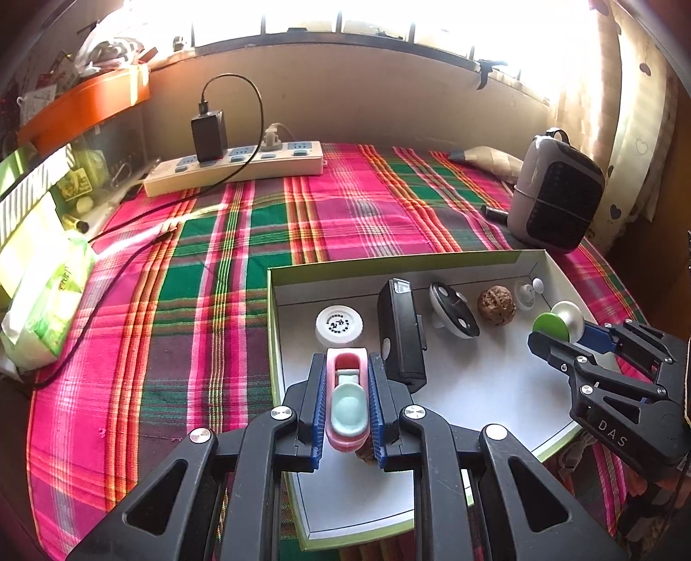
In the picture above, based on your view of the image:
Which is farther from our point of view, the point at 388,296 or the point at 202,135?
the point at 202,135

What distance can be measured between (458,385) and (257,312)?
0.452ft

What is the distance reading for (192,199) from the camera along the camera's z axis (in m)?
0.271

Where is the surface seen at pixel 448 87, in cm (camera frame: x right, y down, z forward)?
(20.9, -41.7, 38.8)

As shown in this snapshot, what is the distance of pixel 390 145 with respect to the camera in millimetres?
481

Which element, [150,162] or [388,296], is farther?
[150,162]

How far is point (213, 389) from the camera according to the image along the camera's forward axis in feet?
0.441

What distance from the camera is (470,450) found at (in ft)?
0.201

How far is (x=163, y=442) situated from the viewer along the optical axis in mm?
108

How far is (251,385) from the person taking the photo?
5.50 inches

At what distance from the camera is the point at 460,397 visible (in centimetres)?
14.1

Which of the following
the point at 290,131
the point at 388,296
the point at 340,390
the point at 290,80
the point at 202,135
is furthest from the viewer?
the point at 290,131

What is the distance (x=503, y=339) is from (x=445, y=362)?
5.6 cm

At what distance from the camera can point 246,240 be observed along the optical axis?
22.1 cm

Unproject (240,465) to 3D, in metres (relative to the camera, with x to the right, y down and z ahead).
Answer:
(-0.026, 0.043, 0.053)

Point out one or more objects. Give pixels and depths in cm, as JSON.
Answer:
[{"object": "white box", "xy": [432, 263], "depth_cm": 17.7}, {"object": "walnut", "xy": [497, 304], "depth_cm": 16.2}, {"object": "green-and-white spool", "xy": [557, 324], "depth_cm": 13.6}, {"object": "small white knob", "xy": [525, 294], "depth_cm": 18.1}, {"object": "black disc", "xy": [454, 315], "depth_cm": 15.4}, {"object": "white cap", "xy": [339, 325], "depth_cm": 14.8}]

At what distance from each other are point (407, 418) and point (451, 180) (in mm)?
379

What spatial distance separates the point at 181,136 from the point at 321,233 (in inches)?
16.31
